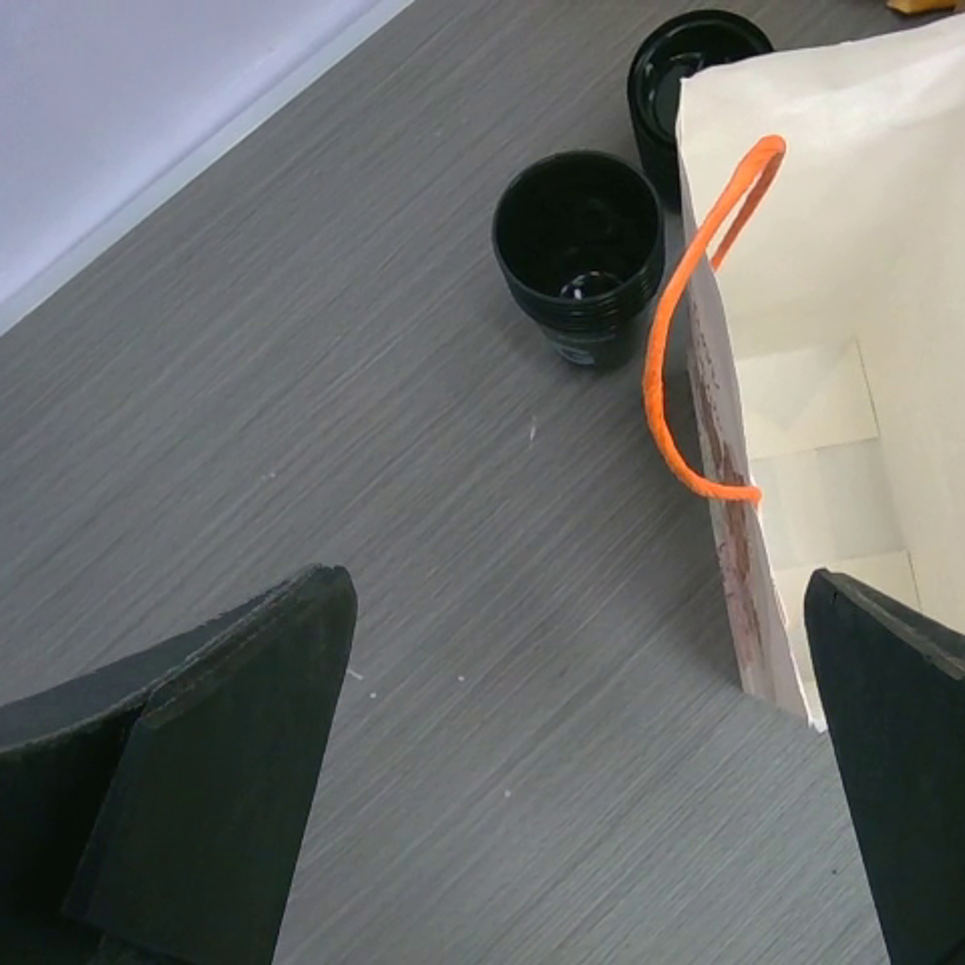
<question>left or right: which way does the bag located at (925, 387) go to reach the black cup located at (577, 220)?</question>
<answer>Left</answer>
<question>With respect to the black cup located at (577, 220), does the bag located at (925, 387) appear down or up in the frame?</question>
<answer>Down</answer>
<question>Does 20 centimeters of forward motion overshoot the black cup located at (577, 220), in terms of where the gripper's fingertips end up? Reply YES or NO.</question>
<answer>NO</answer>
